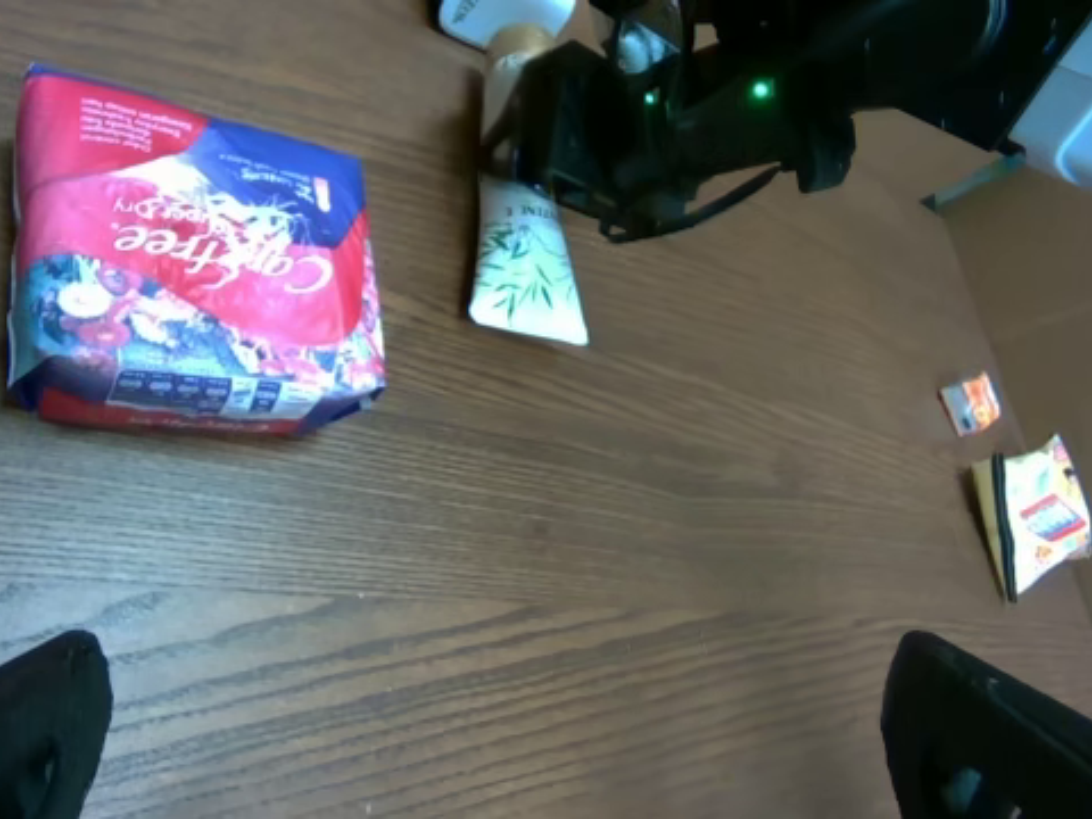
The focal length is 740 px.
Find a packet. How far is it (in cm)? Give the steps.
Location: (196, 262)
Endpoints: (13, 244), (375, 262)
Size in the image = sqrt((375 - 13)^2 + (262 - 244)^2) = 362 px
Real size ≈ 12.9 cm
Depth = focal length * real size / size in the image = 740 * 12.9 / 362 = 26.4 cm
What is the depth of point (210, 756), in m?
0.26
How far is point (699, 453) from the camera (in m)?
0.49
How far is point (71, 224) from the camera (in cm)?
24.1
